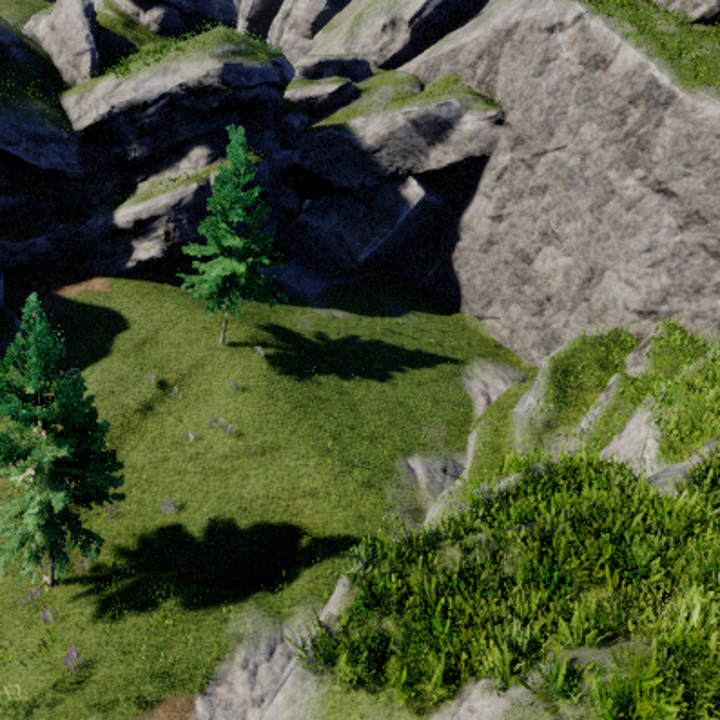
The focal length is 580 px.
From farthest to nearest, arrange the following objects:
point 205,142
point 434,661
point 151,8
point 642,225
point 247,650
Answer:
point 151,8
point 205,142
point 642,225
point 247,650
point 434,661

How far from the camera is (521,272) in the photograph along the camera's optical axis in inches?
1332

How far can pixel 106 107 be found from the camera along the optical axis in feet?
91.3

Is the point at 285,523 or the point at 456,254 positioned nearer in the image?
the point at 285,523

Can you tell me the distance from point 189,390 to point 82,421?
446 inches

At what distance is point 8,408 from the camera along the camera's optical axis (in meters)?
13.9

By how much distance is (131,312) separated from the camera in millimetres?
29997

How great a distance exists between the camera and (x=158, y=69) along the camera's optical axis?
27.2 meters

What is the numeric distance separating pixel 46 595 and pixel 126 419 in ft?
28.5

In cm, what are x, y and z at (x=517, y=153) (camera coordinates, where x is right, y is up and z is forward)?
(861, 1161, 3240)

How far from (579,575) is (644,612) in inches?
43.7

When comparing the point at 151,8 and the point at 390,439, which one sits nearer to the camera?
the point at 390,439

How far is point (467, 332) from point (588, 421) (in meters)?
14.5

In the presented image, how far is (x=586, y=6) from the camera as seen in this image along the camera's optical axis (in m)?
28.2

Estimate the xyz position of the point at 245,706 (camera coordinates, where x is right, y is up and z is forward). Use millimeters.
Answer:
(-3028, -8833, 15437)

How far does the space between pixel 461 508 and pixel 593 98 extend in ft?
73.0

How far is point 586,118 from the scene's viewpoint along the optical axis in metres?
28.6

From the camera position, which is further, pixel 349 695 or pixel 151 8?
pixel 151 8

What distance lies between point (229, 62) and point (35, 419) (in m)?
20.4

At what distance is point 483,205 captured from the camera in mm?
35681

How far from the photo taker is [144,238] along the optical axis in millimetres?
31038

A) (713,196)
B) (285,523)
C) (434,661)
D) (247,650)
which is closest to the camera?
(434,661)

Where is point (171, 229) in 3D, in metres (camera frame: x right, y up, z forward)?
(-10.28, 7.14, 30.11)
